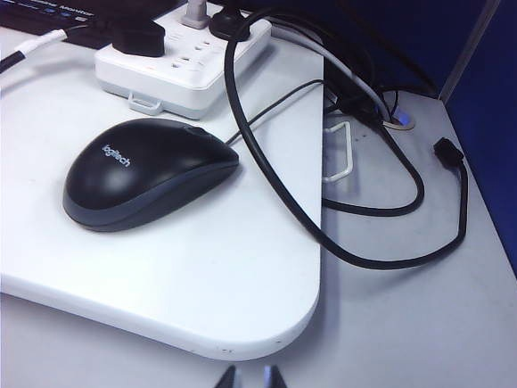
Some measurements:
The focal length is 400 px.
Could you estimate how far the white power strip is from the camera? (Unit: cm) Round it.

About 33 cm.

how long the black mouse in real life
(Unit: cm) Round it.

Looks like 10 cm.

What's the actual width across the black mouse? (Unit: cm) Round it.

Looks like 6 cm.

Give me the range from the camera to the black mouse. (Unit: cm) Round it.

Its depth is about 22 cm.

